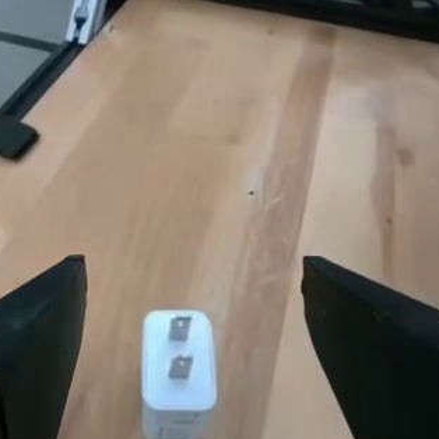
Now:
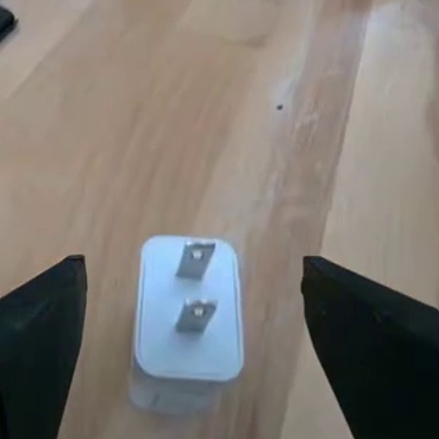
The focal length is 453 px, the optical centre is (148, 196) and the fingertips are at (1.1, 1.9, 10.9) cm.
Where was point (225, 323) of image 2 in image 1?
[203, 371]
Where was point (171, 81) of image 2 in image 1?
[164, 177]
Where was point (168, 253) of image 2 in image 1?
[162, 323]
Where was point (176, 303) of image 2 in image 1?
[168, 358]
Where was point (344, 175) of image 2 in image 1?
[304, 245]
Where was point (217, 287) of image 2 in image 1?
[198, 345]
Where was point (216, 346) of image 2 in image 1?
[198, 387]
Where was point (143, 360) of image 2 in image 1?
[148, 398]
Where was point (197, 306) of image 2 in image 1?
[180, 359]
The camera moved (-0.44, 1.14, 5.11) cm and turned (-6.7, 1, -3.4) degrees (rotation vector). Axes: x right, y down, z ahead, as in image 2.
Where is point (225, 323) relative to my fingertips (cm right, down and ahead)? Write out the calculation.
Match in image 1: (203, 371)
Lens distortion: small
Without the rotation = (203, 371) rotated by (6.7, -1, 3.4) degrees = (185, 315)
Disparity in x = 185 - 225 = -40 px
Pixels from centre = 185 - 148 = 37 px
Depth = (focal length · move right - pixels from centre · move ahead) / disparity = (453 · (-0.44) - 37 · 5.11) / (-40) = (-199.32 - 189.07) / (-40) = -388.39 / (-40) = 9.7 cm
Right of the camera = (x - centre x) · depth / focal length = (225 - 148) · 9.7 / 453 = 1.6 cm
Down from the camera = (y - centre y) · depth / focal length = (323 - 196) · 9.7 / 453 = 2.7 cm
From the fingertips = (right, down, depth) - fingertips = (1.6, 2.7, 9.7) - (1.1, 1.9, 10.9) = (0.5, 0.8, -1.2) cm
Between the fingers? yes
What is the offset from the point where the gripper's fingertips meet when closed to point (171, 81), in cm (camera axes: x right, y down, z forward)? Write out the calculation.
Match in image 1: (164, 177)
Lens distortion: small
Without the rotation = (164, 177) rotated by (6.7, -1, 3.4) degrees = (159, 124)
Disparity in y = 124 - 81 = 43 px
Pixels from centre = 124 - 196 = -72 px
Depth = (focal length · move down - pixels from centre · move ahead) / disparity = (453 · 1.14 - (-72) · 5.11) / 43 = (516.42 - (-367.92)) / 43 = 884.34 / 43 = 20.6 cm
Right of the camera = (x - centre x) · depth / focal length = (171 - 148) · 20.6 / 453 = 1.0 cm
Down from the camera = (y - centre y) · depth / focal length = (81 - 196) · 20.6 / 453 = -5.2 cm
From the fingertips = (right, down, depth) - fingertips = (1.0, -5.2, 20.6) - (1.1, 1.9, 10.9) = (-0.1, -7.1, 9.7) cm
Between the fingers? no
